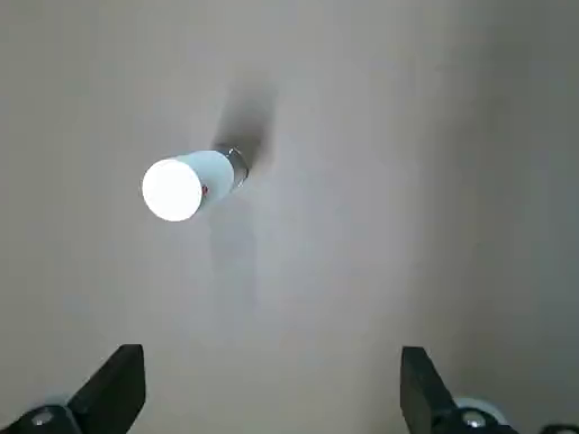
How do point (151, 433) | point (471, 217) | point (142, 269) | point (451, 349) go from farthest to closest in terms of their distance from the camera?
point (151, 433)
point (142, 269)
point (451, 349)
point (471, 217)

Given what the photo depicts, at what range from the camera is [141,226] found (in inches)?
24.39

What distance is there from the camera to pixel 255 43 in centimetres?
54.3

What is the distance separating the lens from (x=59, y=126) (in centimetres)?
60.3

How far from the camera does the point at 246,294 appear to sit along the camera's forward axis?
0.62 metres

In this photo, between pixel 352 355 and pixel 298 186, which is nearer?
pixel 298 186

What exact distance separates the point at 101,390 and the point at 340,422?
23.61 inches

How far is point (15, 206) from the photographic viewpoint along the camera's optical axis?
25.16 inches

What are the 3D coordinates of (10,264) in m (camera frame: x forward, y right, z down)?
(0.662, -0.420, 0.072)

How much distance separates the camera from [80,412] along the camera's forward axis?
11.0 cm

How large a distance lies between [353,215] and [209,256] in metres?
0.21

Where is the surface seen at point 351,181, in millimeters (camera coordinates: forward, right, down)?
(564, 80, -46)

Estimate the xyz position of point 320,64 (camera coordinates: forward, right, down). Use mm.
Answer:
(538, 39, -189)

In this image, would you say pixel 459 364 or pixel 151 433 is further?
pixel 151 433

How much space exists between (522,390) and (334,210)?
0.36 meters

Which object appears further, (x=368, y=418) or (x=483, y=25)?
(x=368, y=418)

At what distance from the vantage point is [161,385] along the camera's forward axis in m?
0.67

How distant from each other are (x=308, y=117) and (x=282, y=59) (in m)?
0.08

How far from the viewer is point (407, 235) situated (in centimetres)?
56.9

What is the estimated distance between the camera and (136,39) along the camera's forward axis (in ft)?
1.85

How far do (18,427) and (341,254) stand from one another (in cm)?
51.0

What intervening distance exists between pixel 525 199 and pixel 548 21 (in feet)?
0.69

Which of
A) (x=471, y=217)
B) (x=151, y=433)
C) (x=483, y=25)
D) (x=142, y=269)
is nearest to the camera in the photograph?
(x=483, y=25)
